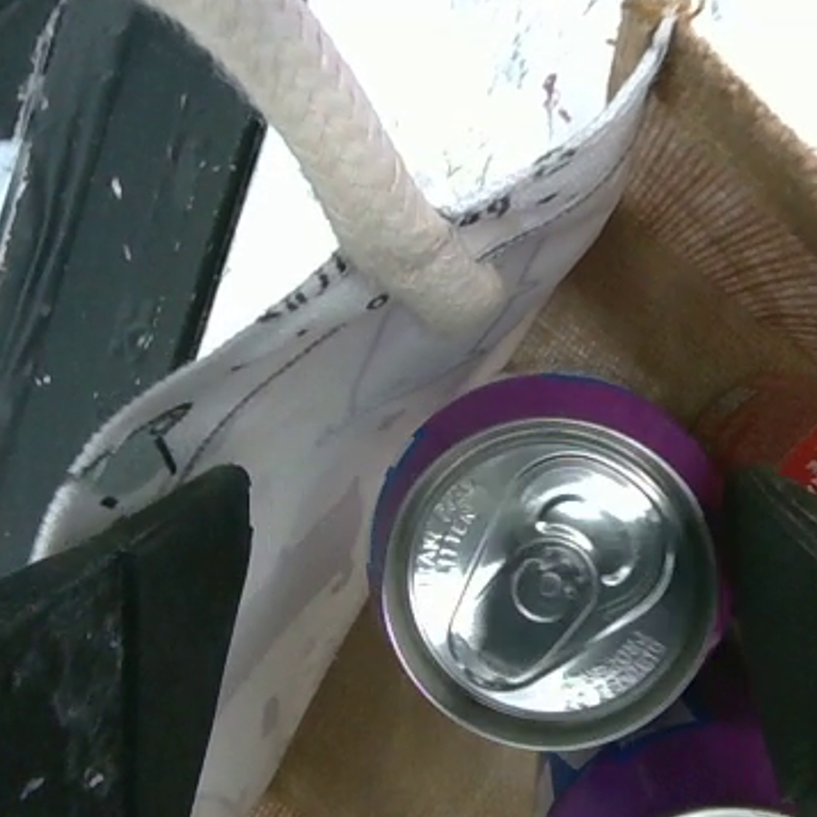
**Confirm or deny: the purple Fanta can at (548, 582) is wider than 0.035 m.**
yes

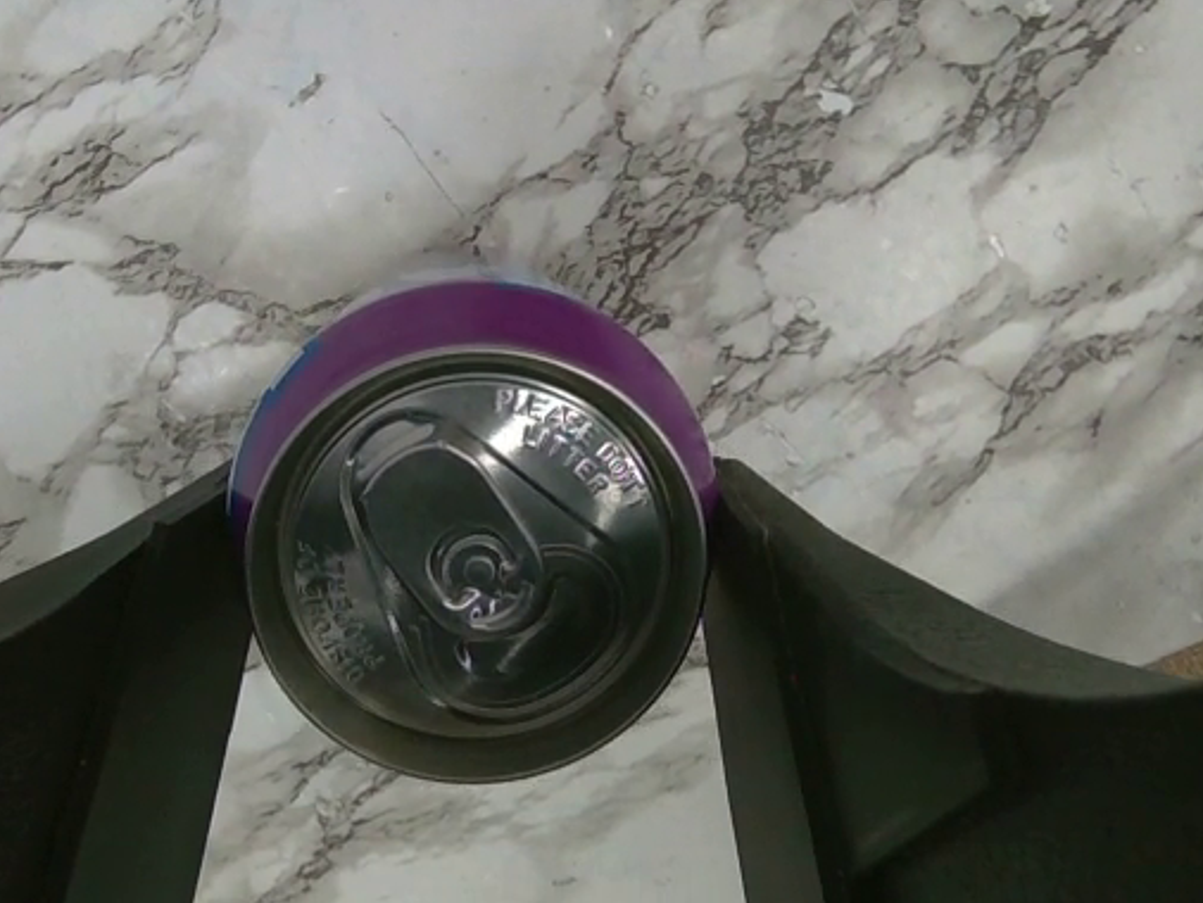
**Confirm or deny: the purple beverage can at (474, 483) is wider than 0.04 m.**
yes

